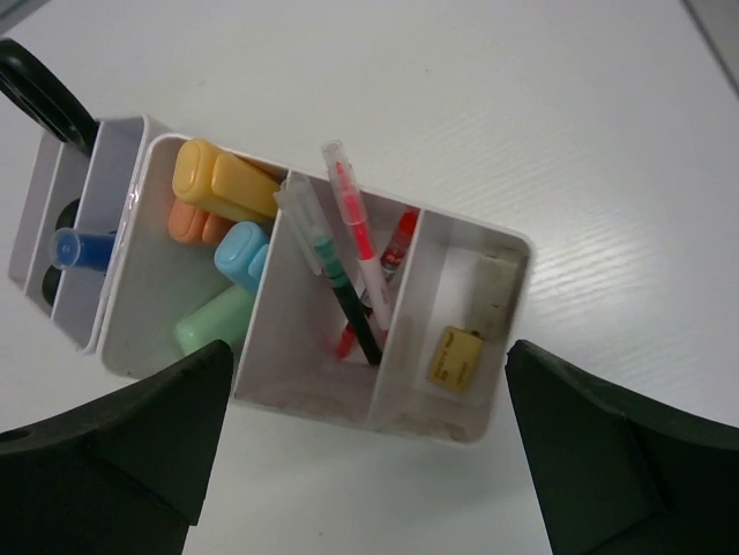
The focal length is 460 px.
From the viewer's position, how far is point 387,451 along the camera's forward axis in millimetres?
269

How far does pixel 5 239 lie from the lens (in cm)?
36.1

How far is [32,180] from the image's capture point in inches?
10.45

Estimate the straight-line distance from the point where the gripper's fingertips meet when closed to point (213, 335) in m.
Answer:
0.083

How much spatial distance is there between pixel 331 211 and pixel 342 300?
4.4cm

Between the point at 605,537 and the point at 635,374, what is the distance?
177 millimetres

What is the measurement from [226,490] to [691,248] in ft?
1.017

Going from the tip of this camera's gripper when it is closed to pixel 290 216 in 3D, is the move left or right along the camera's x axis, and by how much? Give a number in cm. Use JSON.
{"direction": "left", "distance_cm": 3.0}

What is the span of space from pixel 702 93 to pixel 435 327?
18.9 cm

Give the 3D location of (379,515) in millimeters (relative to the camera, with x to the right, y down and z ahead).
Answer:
(2, 139, 267)

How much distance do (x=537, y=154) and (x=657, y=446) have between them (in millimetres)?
217

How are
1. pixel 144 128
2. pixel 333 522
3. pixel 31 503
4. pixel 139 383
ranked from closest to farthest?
pixel 31 503
pixel 139 383
pixel 144 128
pixel 333 522

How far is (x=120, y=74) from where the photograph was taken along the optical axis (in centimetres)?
34.2

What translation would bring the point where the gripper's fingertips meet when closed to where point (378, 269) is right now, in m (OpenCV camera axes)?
(0.003, -0.028, 0.047)

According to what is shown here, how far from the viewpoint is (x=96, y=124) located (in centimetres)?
20.2

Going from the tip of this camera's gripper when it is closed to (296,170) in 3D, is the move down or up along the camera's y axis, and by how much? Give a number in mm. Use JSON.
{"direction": "up", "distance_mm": 65}

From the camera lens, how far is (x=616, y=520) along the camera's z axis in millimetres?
82

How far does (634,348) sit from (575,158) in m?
0.108

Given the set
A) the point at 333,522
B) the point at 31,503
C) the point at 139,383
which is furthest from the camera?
the point at 333,522

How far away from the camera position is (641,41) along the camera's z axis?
0.812ft

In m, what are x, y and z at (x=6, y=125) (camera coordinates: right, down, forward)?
(-0.303, -0.127, 0.369)

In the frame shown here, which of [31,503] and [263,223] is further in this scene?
[263,223]

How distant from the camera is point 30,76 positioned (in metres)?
0.176

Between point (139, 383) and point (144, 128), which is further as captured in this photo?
point (144, 128)

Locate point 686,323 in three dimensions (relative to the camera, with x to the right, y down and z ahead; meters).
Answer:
(0.161, 0.022, 0.233)

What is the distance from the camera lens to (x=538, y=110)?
0.259 meters

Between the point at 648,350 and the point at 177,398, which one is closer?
the point at 177,398
